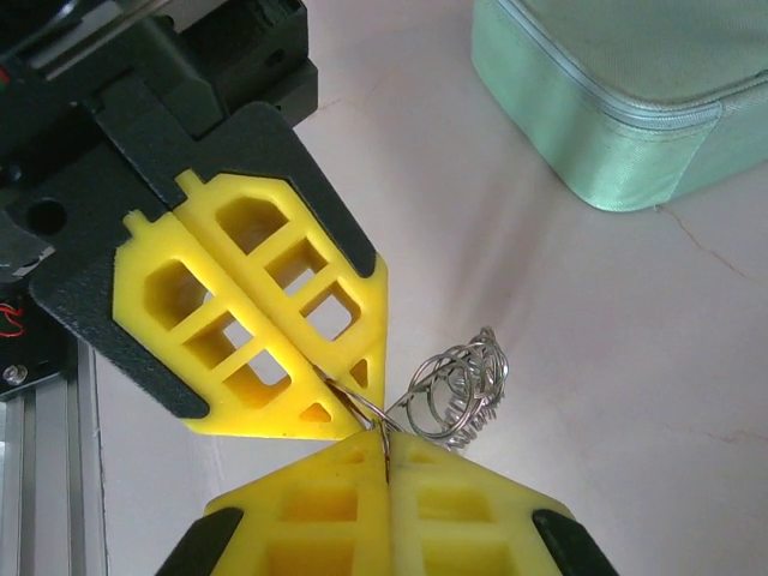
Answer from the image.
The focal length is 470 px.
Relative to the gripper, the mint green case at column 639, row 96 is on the right.
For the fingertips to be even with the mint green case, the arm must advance 213 mm.
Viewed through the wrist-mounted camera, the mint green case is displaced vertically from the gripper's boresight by 51 mm up.
